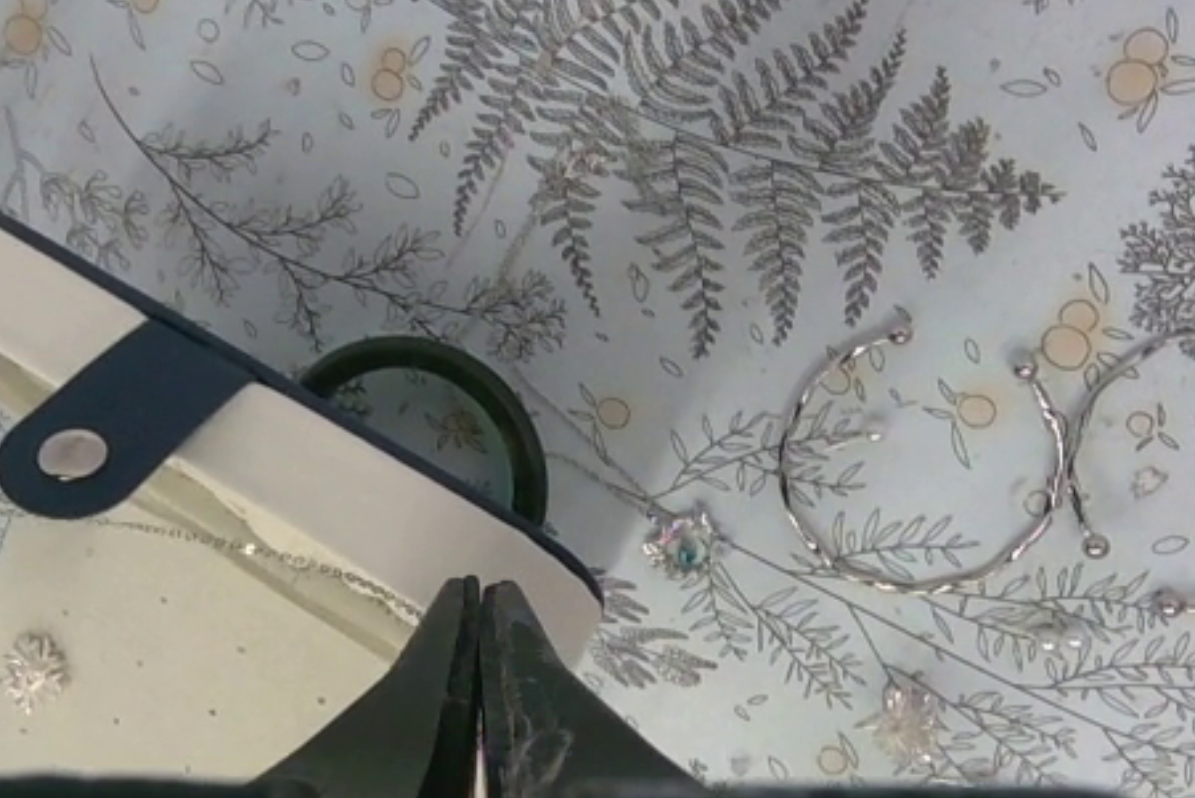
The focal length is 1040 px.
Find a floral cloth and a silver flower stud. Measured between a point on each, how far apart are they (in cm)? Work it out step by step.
Floral cloth: at (647, 107), depth ~ 25.9 cm
Silver flower stud: at (35, 664), depth ~ 29.0 cm
Gap in the image plane ~ 22.1 cm
Depth gap = 29.0 - 25.9 = 3.1 cm
Distance = sqrt(gap in the image plane**2 + depth gap**2) = sqrt(22.1**2 + 3.1**2) = 22.3 cm
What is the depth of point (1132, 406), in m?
0.240
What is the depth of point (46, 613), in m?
0.287
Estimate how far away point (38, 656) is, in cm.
28.9
